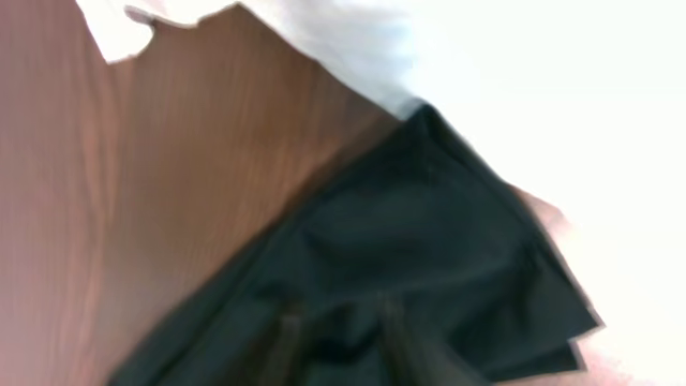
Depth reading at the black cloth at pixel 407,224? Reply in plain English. About 17.3 centimetres.
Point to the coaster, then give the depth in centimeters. I can't find the coaster in this picture.
